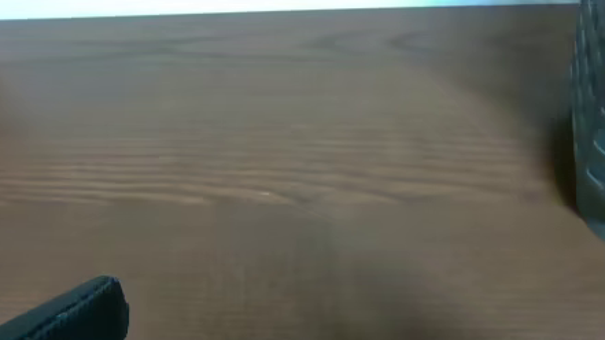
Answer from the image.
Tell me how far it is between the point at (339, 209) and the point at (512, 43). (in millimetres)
316 mm

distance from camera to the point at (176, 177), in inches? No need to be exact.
14 in

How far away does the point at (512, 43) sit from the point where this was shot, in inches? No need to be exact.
19 in

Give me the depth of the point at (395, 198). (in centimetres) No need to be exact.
32 cm

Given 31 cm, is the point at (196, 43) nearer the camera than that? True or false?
false

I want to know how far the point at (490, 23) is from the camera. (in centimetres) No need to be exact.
52 cm

